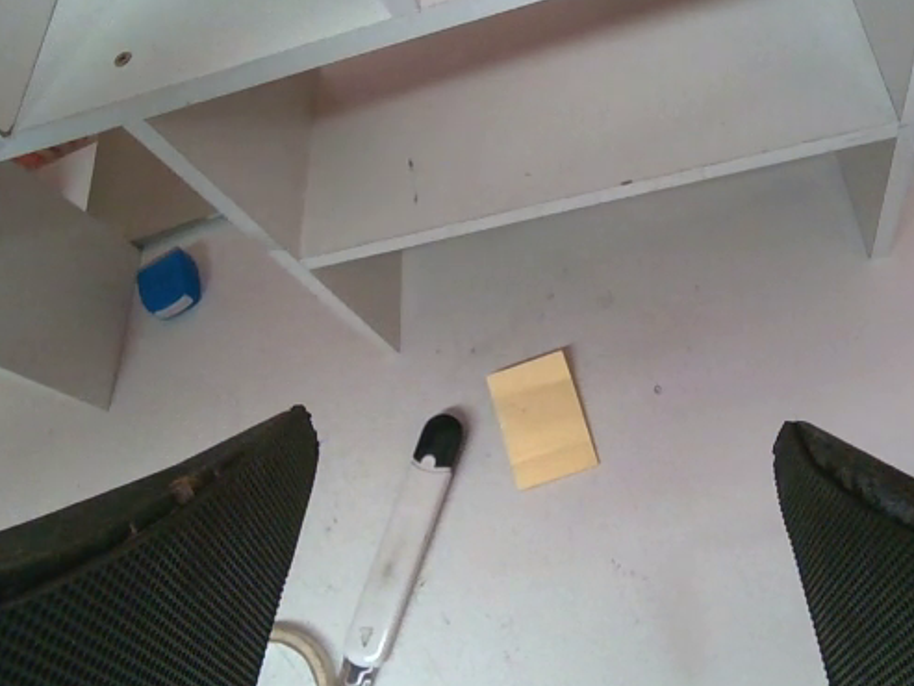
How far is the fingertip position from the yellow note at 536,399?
About 30.7 centimetres
